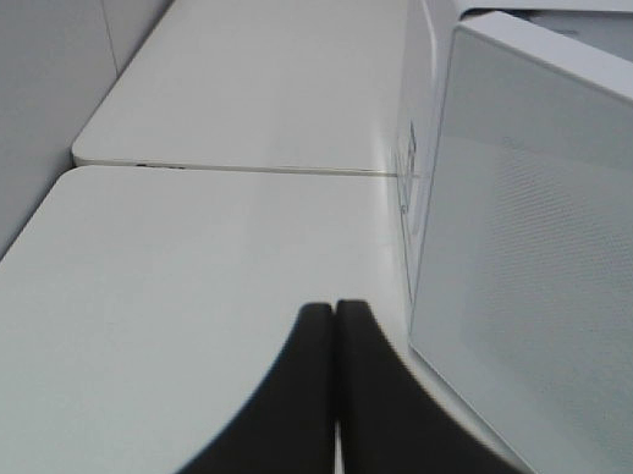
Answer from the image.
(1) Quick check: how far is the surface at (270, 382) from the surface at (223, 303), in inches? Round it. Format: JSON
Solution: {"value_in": 16}
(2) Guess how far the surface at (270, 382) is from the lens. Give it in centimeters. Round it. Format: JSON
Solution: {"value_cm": 9}
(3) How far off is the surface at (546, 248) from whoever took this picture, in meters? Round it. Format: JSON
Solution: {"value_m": 0.29}
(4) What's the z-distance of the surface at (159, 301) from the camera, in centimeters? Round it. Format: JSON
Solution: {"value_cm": 48}
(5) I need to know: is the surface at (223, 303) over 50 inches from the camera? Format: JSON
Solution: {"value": false}
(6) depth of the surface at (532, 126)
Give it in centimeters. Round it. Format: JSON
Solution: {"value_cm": 27}
